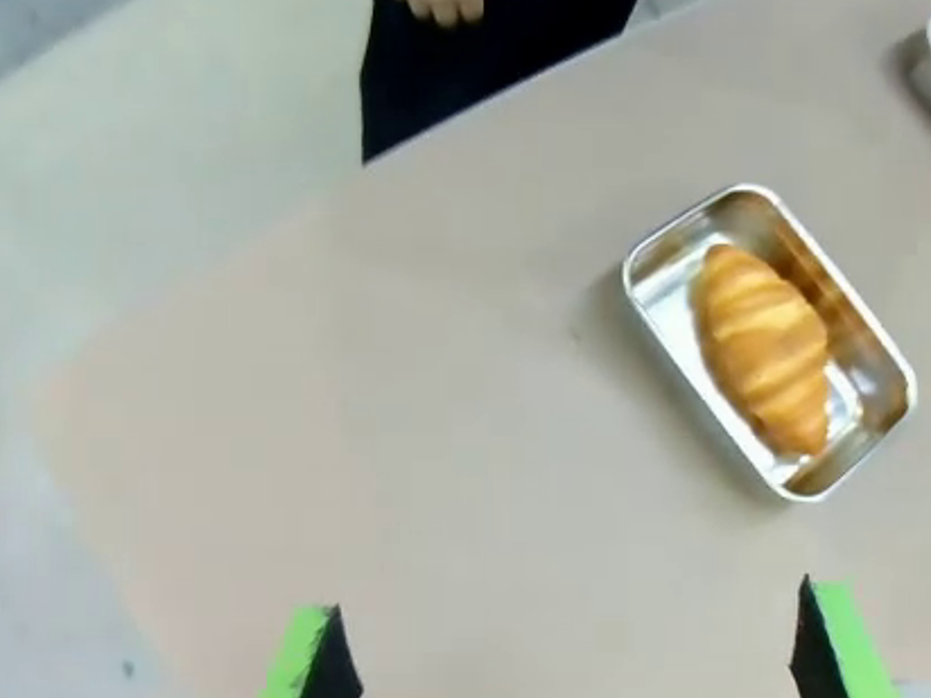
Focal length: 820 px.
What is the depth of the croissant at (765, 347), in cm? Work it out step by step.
True size ≈ 12.8 cm
Opposite edges: (703, 269), (827, 424)
Size in pixels = √((827 - 703)² + (424 - 269)²) = 198 px
Depth = focal length × true size / size in pixels = 820 × 12.8 / 198 = 53.0 cm
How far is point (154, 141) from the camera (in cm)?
144.5
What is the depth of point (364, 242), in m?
0.505
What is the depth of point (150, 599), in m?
0.424
